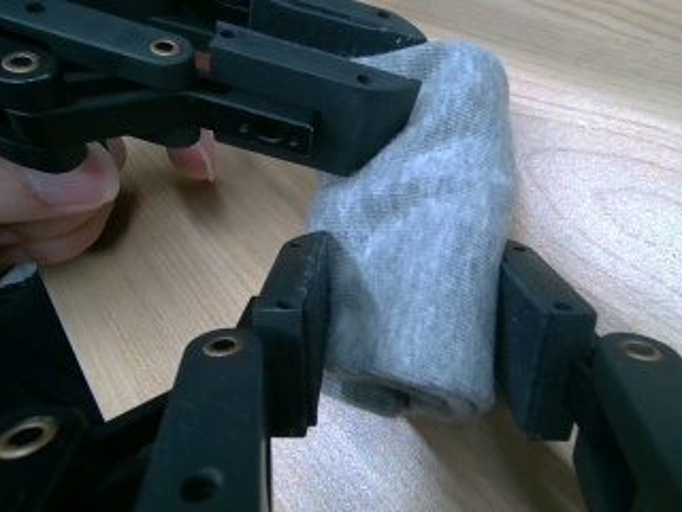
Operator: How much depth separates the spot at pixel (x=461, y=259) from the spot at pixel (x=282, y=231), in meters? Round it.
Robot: 0.07 m
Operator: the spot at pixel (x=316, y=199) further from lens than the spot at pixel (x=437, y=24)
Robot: no
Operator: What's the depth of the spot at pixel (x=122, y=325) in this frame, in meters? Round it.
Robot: 0.16 m
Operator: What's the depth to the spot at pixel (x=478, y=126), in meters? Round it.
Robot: 0.09 m
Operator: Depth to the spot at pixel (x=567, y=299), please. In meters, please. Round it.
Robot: 0.07 m
